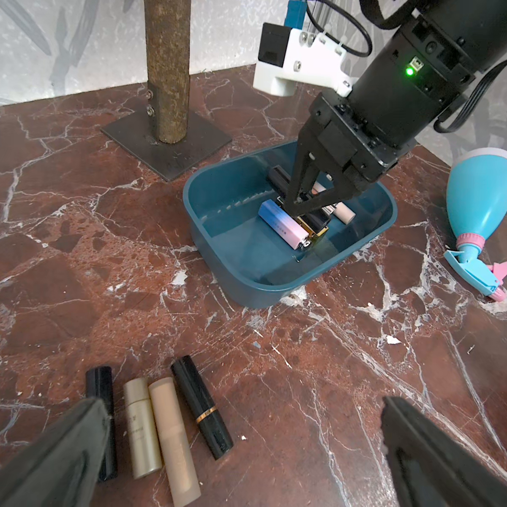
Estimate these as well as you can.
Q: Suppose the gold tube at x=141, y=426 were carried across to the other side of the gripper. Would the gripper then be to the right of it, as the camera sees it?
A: No.
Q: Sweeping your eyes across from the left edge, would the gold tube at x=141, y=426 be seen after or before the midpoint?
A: Before.
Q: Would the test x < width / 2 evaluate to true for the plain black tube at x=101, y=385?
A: Yes.
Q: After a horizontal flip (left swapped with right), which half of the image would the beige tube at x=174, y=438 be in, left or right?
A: Right.
